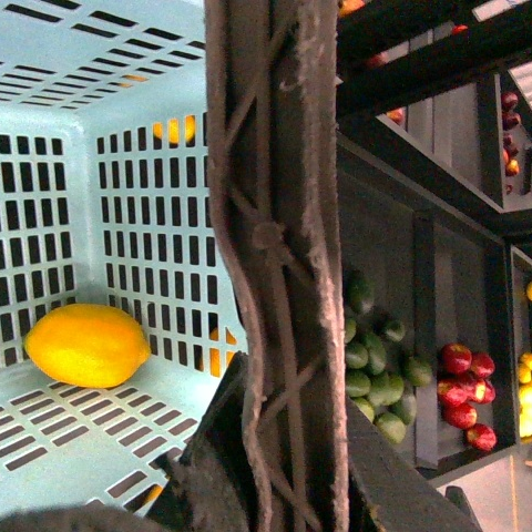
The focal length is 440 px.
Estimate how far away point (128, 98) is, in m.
0.290
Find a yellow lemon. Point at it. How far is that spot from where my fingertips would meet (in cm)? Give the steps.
Where the fingertips would meet: at (266, 364), depth: about 10.2 cm
Yellow lemon: at (89, 346), depth: about 31.0 cm
Ahead = object depth - fingertip depth = 31.0 - 10.2 = 20.8 cm
Right of the fingertips: about -10.6 cm
Down from the fingertips: about 3.1 cm
Total distance = sqrt(ahead^2 + right^2 + down^2) = sqrt(20.8^2 + (-10.6)^2 + 3.1^2) = 23.6 cm
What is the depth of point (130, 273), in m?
0.344
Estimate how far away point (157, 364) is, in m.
0.345
